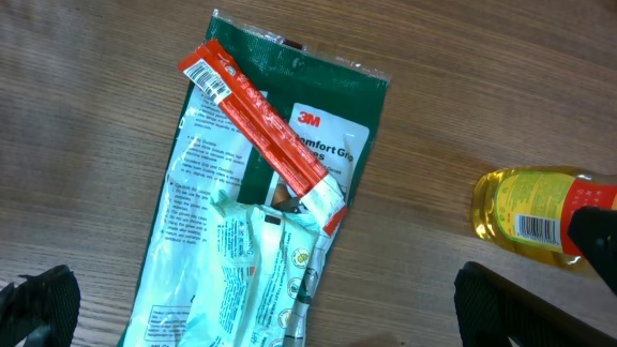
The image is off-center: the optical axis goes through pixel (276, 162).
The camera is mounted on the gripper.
I'm trying to figure out where the small bottle is compared to the tips of the gripper fingers. Can you give me x, y, z in cm? The axes follow the camera: x right, y up, z backward. (16.8, 0.9, -13.4)
What is the position of the green packet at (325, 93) in cm, measured from the camera along the axes x right, y up, z backward? (3.6, 5.1, -25.7)
